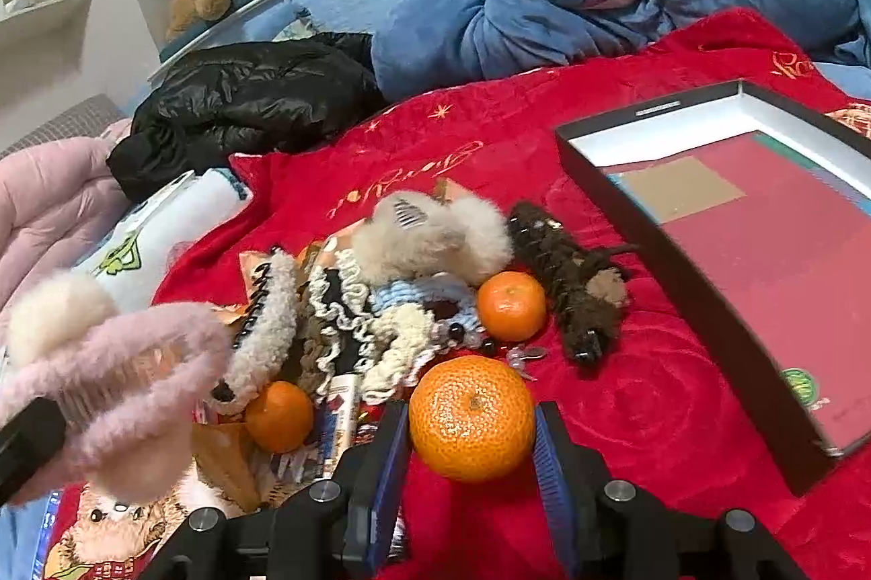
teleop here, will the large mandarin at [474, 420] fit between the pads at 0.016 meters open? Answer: No.
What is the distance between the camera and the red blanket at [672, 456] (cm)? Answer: ~14.0 centimeters.
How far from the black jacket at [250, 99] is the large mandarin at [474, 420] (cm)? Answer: ~76.5 centimeters.
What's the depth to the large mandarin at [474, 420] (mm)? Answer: ~107 millimeters.
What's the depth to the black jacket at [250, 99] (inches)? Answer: ~24.1 inches.
